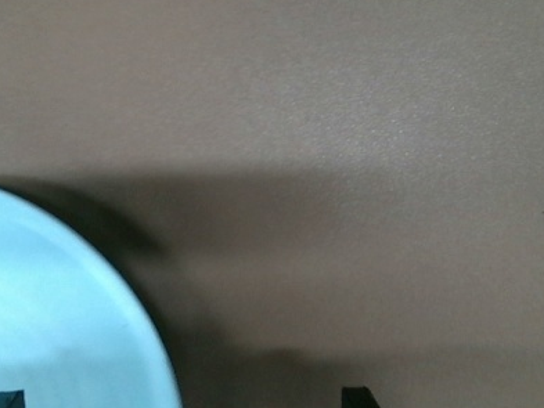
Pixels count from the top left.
Camera distance of the spot at (86, 378)? 18.6 centimeters
How far is the spot at (97, 198) from the spot at (528, 216)? 14.6 centimeters
Find the real distance, not the image one, between the spot at (280, 40) and the spot at (379, 284). 8.9 centimeters
Is the spot at (528, 216) less than 10 centimeters out from the lens? Reply YES or NO. NO
So how far away from us is the spot at (97, 198) in this picture? 18.5 centimeters
What's the camera's distance to the spot at (379, 284)? 18.6 centimeters
